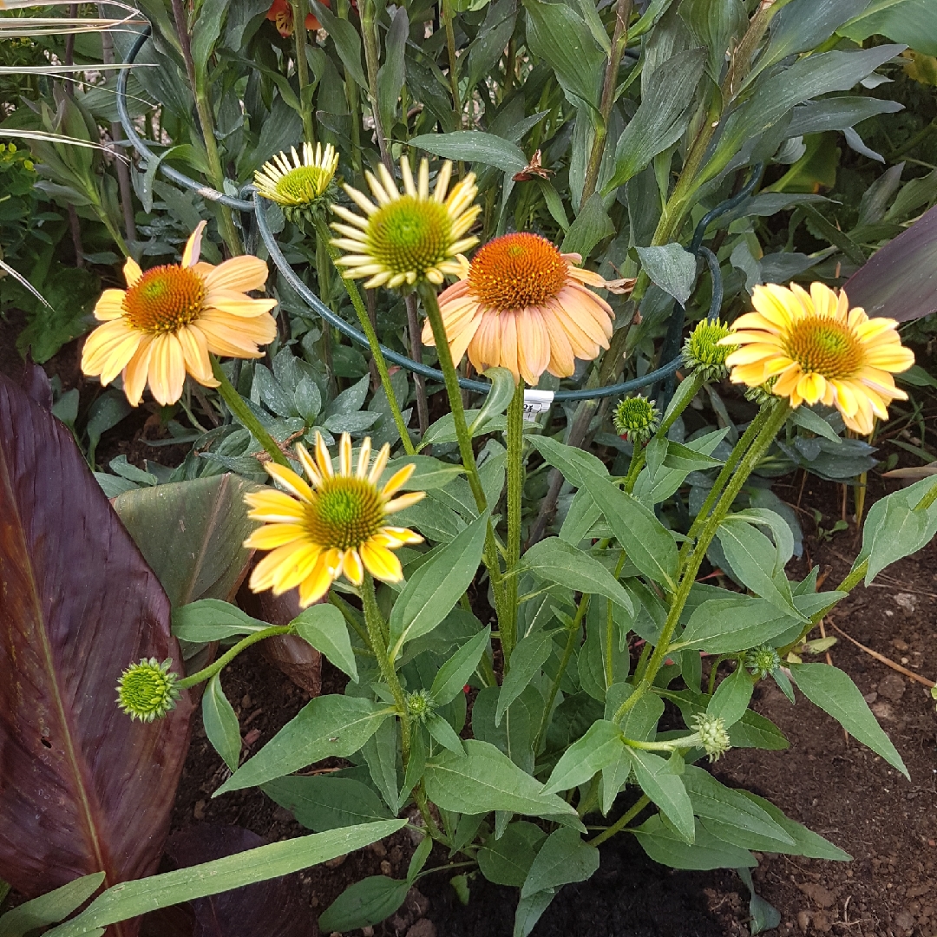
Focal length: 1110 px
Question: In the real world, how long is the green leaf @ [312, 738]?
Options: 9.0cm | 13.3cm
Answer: 9.0cm

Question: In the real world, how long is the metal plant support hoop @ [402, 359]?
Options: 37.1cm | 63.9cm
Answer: 37.1cm

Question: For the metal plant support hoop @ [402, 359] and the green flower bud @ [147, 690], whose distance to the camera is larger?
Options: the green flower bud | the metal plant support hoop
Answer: the metal plant support hoop

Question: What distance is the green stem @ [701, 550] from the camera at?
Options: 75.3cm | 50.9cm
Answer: 50.9cm

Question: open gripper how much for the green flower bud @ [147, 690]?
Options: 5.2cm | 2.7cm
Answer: 2.7cm

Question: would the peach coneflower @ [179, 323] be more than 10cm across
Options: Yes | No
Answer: No

